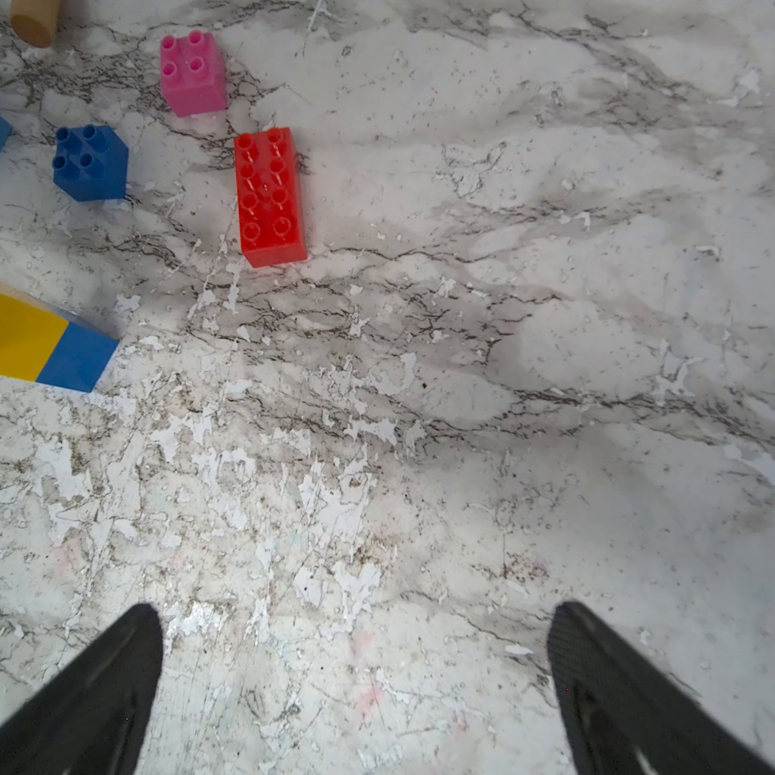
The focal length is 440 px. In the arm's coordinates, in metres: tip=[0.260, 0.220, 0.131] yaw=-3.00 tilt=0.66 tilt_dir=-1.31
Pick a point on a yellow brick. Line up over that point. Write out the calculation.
Yellow brick: at (15, 351)
Where the gripper would land: (368, 544)
Offset right in the image ≈ -0.153 m
Offset up in the image ≈ 0.080 m
Image right, in the arm's axes = (cos(yaw), sin(yaw)) = (cos(-3.00), sin(-3.00)) = (-0.990, -0.141)
Image up, in the arm's axes = (-sin(yaw), cos(yaw)) = (0.141, -0.990)
Move = offset right * image right + offset up * image up = -0.153 * (-0.990, -0.141) + 0.080 * (0.141, -0.990) = (0.163, -0.058) m
Target = tip + move = (0.260, 0.220) + (0.163, -0.058) = (0.423, 0.162) m
Distance to move = sqrt(0.163^2 + (-0.058)^2) = 0.173 m
Lined up to begin with (within 0.02 m)? 0.173 >= 0.02, so no
